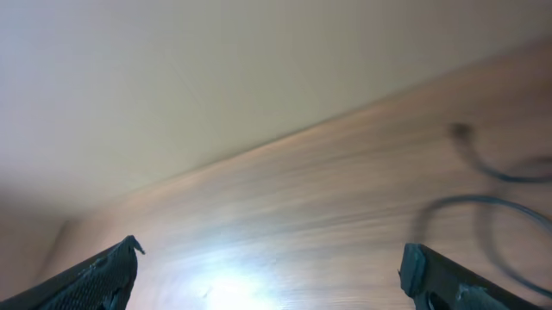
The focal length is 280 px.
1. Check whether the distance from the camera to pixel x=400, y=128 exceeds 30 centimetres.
Yes.
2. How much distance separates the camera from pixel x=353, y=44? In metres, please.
0.473 metres.
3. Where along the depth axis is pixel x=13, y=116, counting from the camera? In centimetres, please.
56.4 centimetres.
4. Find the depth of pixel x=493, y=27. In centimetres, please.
45.6 centimetres.
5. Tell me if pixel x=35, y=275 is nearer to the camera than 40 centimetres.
No.
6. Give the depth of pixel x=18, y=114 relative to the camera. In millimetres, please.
563 millimetres.
